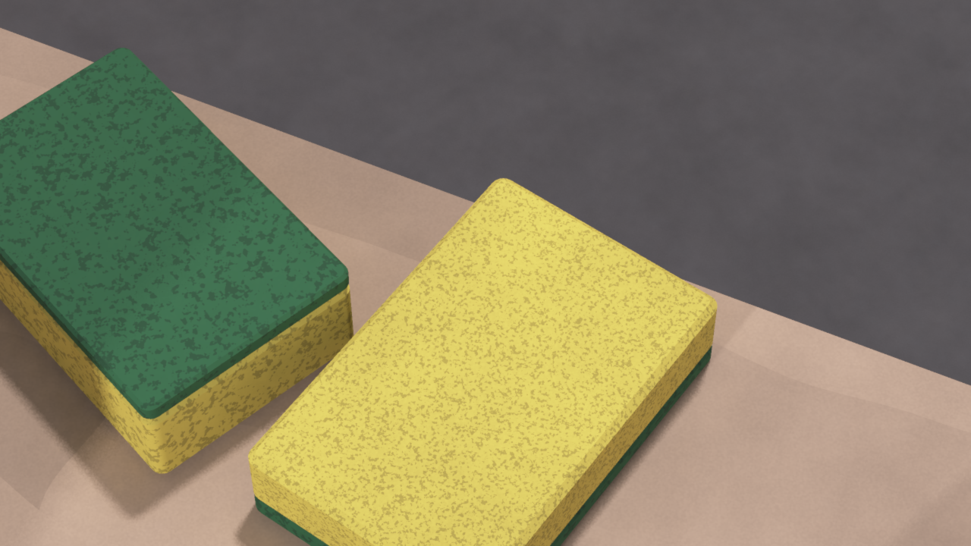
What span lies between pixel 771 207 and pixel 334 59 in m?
0.326

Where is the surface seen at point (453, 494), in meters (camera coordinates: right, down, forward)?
(-0.008, 0.053, 0.611)

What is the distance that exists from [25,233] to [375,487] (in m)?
0.115

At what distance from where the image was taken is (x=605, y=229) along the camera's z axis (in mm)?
1697

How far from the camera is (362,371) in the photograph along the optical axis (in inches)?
24.85

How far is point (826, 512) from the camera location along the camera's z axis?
2.093ft

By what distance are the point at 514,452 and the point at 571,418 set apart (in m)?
0.017

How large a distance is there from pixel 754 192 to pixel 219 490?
1.105 m

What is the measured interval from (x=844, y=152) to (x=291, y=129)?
38.0 cm

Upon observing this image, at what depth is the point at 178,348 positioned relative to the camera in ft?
2.056

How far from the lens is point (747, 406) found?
65.6 cm

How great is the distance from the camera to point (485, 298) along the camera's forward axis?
2.112 ft

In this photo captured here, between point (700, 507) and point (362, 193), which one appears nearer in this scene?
point (700, 507)

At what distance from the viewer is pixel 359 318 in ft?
2.204

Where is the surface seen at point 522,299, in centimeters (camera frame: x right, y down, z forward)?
(0.9, 0.7, 64.3)

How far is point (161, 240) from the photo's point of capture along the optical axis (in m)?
0.645

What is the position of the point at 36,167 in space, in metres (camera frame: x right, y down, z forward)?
(-0.117, -0.027, 0.659)

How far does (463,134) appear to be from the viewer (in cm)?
174.3

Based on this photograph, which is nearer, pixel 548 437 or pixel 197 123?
pixel 548 437

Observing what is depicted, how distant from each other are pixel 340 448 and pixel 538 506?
2.00 inches

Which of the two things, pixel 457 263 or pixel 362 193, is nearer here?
pixel 457 263
